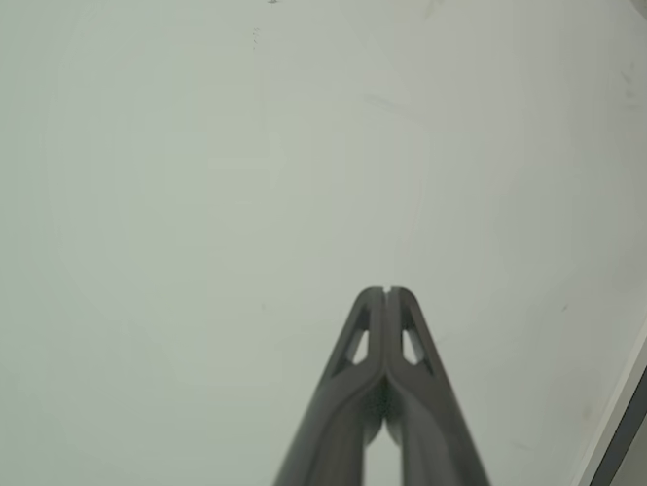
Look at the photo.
Question: Depth reading at the surface at (152,425), in millimetres?
Answer: Approximately 755 mm.

Question: Which one's nearer, the surface at (352,153) or the surface at (24,471)?
Answer: the surface at (352,153)

Question: If you measured straight from the surface at (636,253) to the surface at (152,425) with a ruler, what would you get, in millimetres?
Answer: ~745 mm

